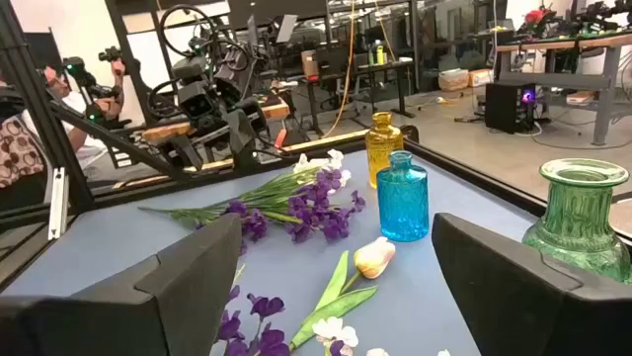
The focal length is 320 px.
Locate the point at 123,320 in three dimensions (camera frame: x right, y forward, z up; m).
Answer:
(-0.029, 0.048, -0.022)

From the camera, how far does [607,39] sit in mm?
2367

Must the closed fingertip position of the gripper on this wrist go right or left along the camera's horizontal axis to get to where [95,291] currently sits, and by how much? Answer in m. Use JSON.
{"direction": "left", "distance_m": 0.051}

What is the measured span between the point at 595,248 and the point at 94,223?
0.753 m

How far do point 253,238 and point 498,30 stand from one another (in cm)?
401.3

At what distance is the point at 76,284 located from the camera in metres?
0.442

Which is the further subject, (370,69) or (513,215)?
(370,69)

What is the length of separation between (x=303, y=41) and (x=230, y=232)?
4498 mm

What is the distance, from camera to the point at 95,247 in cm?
53.4

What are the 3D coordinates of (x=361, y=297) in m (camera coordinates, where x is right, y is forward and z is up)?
(0.048, 0.323, -0.123)

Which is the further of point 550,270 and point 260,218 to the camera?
point 260,218

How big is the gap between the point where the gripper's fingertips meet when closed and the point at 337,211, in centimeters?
36.3

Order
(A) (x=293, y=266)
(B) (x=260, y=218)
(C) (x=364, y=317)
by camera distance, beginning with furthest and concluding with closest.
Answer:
(B) (x=260, y=218) > (A) (x=293, y=266) > (C) (x=364, y=317)

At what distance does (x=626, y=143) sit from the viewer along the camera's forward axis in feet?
8.083

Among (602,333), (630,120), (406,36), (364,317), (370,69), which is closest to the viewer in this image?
(602,333)

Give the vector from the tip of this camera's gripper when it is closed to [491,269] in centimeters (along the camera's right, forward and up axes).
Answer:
(3.3, -3.0, -0.5)

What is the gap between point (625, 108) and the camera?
2.594 m

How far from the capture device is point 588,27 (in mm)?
2748

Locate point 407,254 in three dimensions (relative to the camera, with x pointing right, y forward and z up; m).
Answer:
(0.113, 0.389, -0.097)

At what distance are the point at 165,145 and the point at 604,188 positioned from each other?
0.551 m

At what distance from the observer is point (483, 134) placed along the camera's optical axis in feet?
10.399

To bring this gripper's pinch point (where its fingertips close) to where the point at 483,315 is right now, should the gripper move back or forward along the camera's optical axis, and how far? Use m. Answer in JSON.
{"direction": "back", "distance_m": 0.026}

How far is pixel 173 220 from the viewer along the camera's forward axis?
58.8 cm

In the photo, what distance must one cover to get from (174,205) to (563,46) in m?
3.256

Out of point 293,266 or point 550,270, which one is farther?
point 293,266

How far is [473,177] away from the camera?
1.736 feet

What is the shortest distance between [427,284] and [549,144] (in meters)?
3.031
